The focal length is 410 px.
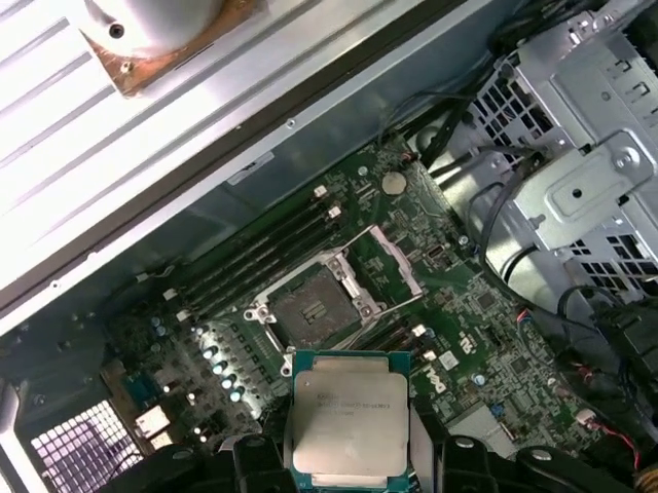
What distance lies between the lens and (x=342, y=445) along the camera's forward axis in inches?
5.90

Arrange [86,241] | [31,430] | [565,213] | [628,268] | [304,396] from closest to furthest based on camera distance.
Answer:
1. [304,396]
2. [86,241]
3. [31,430]
4. [565,213]
5. [628,268]

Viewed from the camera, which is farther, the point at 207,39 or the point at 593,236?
the point at 207,39

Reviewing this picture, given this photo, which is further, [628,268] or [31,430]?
[628,268]

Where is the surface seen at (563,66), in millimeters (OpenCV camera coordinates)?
(152, -118, 259)

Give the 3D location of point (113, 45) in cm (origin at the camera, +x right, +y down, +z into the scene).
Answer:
(-18.4, -17.7, 34.8)

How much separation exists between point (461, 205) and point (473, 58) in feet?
0.383

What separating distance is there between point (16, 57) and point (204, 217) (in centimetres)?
29.3

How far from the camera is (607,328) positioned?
27.4 cm

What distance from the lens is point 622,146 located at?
255mm

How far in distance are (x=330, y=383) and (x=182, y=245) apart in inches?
7.66

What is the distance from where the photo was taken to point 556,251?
34.5 centimetres

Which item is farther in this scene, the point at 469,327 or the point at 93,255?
the point at 469,327

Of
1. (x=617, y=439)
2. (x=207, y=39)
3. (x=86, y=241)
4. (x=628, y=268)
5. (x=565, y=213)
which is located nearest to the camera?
(x=86, y=241)

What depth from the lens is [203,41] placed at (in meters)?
0.366

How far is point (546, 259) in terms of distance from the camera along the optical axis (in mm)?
347

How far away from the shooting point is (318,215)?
1.109 ft

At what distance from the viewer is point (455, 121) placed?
346 mm

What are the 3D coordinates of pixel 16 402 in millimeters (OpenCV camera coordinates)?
(-160, 78, 208)

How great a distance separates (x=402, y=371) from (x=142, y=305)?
0.262 meters

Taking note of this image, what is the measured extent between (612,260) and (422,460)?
10.02 inches

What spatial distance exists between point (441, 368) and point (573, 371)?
10.4 cm

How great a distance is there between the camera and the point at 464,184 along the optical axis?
35.2 cm
